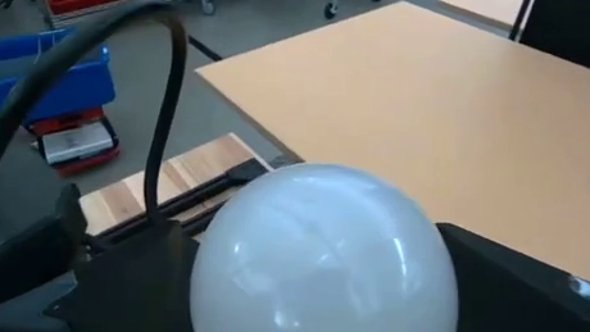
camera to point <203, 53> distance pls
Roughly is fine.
Roughly 2.8 m.

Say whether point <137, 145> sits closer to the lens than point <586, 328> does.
No.

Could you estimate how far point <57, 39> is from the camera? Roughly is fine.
Roughly 1.8 m.

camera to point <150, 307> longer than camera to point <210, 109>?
No.

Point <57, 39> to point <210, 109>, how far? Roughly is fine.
Roughly 0.8 m.

